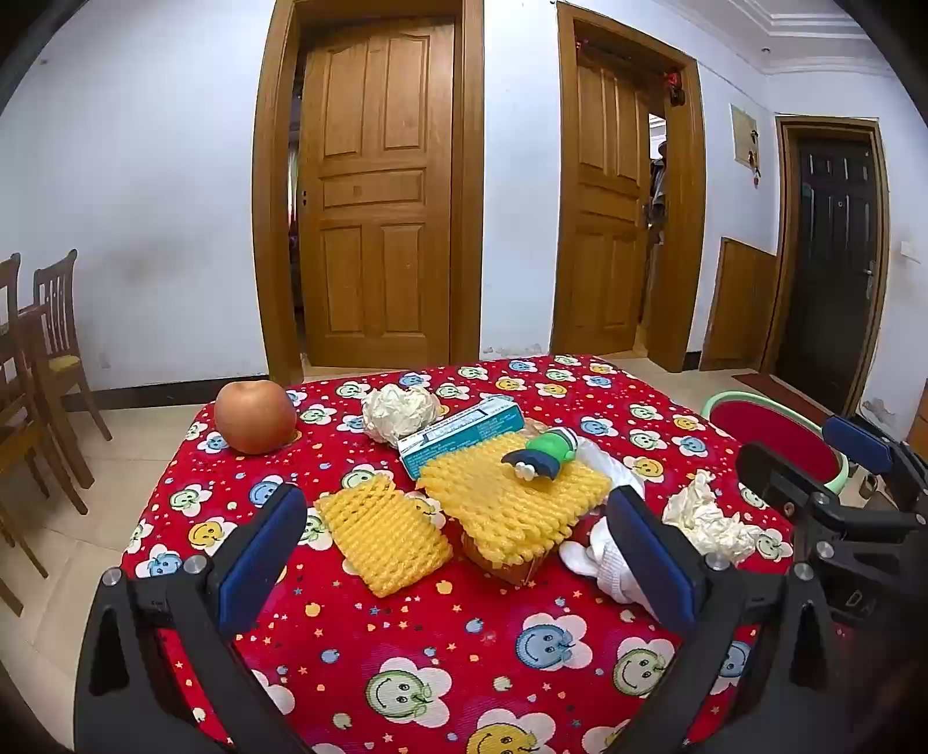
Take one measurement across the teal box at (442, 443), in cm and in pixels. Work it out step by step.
Real size ≈ 8.9 cm
Edge pixels: (402, 463), (518, 407)
Size in the image = √((518 − 402)² + (463 − 407)²) = 129 px
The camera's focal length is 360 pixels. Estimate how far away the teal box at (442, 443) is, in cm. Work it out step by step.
Depth = focal length × real size ÷ size in the image = 360 × 8.9 ÷ 129 = 24.8 cm
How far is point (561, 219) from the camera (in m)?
1.453
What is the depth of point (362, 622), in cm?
14.7
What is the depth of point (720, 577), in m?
0.054
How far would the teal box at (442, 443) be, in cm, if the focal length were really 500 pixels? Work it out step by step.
Depth = focal length × real size ÷ size in the image = 500 × 8.9 ÷ 129 = 34.5 cm
